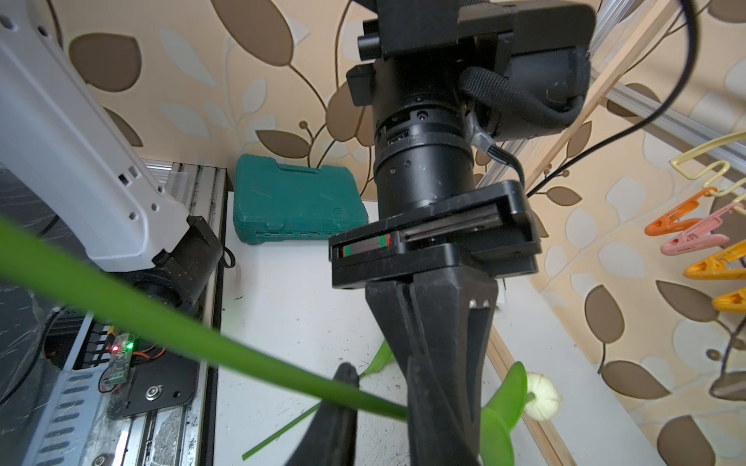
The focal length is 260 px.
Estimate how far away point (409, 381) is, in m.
0.085
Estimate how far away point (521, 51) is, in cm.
13.7
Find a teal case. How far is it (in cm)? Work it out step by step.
Pixel: (291, 202)
Edges: (234, 198), (363, 205)
Size in the image = √((363 - 234)² + (205 - 198)²) = 129 px
Physical size ≈ 24.5 cm
Depth = focal length · physical size / size in the image = 260 · 24.5 / 129 = 49.4 cm
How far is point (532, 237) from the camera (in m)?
0.112
